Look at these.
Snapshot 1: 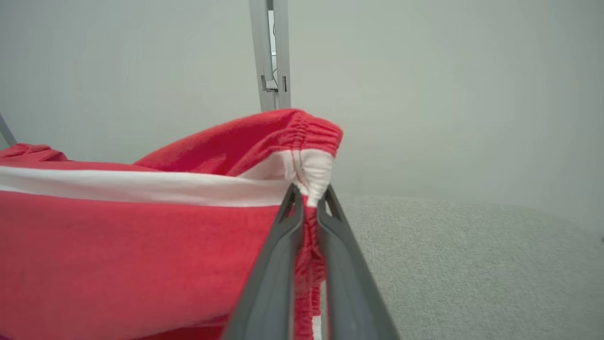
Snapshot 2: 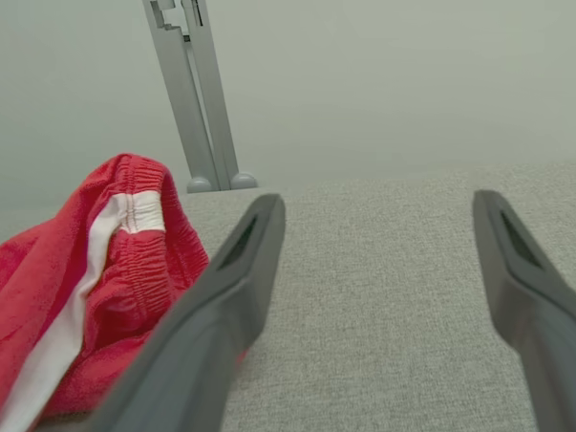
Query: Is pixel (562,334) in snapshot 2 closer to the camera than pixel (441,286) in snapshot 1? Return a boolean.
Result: true
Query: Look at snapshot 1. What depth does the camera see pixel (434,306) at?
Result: about 208 mm
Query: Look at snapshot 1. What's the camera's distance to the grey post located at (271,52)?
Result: about 533 mm
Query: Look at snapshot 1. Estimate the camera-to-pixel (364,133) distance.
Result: about 588 mm
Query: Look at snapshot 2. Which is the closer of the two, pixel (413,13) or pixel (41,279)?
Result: pixel (41,279)
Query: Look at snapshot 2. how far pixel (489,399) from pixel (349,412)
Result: about 68 mm
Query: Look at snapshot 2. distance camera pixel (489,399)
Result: about 224 mm
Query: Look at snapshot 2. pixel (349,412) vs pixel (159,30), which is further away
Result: pixel (159,30)
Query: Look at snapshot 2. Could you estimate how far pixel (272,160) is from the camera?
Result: about 740 mm
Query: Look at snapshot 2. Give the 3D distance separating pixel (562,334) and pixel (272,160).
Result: about 683 mm
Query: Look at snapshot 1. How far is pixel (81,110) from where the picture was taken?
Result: about 686 mm
